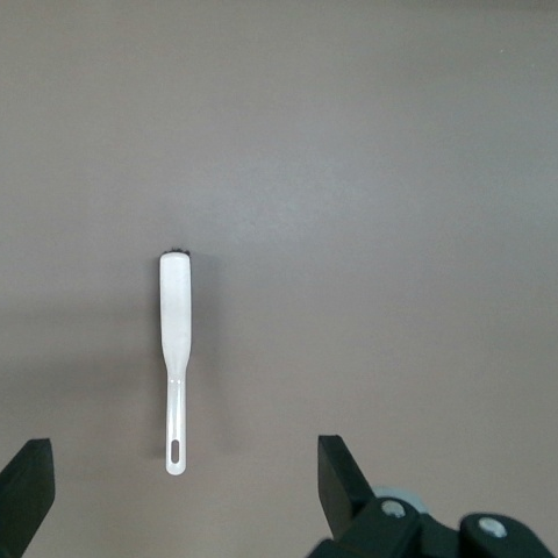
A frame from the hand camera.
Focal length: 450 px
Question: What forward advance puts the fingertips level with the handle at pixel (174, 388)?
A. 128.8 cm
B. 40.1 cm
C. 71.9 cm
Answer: B

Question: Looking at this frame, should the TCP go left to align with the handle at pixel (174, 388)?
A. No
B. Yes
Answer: B

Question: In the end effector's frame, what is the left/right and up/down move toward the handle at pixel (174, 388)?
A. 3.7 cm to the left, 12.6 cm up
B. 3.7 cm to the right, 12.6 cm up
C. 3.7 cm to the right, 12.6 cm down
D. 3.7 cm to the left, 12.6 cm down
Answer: D

